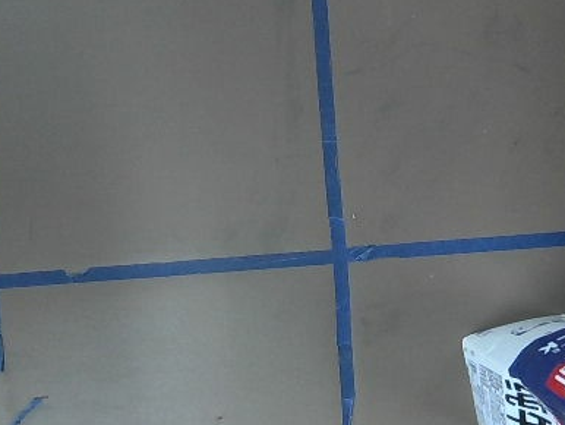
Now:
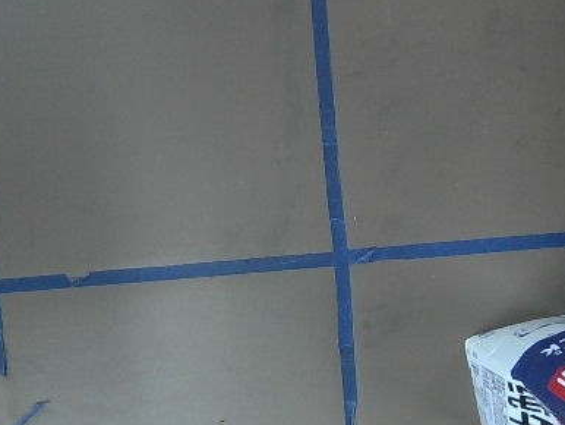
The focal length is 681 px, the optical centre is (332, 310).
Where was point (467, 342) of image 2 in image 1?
[465, 340]
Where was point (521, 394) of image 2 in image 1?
[519, 392]
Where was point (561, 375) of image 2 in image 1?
[559, 373]
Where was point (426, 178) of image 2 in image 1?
[425, 176]
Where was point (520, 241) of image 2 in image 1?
[518, 240]
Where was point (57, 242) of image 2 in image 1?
[56, 238]
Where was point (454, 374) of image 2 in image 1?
[451, 372]
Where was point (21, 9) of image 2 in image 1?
[21, 5]
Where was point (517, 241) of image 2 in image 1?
[515, 240]
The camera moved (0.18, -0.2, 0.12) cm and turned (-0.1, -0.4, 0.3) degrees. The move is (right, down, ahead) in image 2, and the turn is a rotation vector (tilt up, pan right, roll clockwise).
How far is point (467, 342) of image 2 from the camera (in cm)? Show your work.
In image 1: (465, 340)
Lens distortion: small
Without the rotation = (465, 340) rotated by (0.1, 0.4, -0.3) degrees = (470, 338)
Disparity in y = 338 − 342 = -4 px, too small to triangulate
Depth ≈ 47.4 cm
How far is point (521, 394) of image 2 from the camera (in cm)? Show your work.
In image 1: (519, 392)
Lens distortion: small
Without the rotation = (519, 392) rotated by (0.1, 0.4, -0.3) degrees = (525, 390)
Disparity in x = 525 − 521 = 4 px, too small to triangulate
Depth ≈ 36.4 cm
